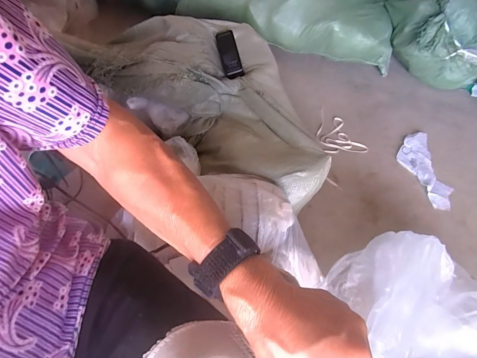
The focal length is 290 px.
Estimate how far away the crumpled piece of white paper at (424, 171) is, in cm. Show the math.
Edges: (406, 135), (442, 210)
Real size ≈ 27.4 cm
Size in pixels = √((442 - 406)² + (210 - 135)²) = 83 px
Distance from the camera = focal length · real size / size in pixels = 290 · 27.4 / 83 = 95.7 cm
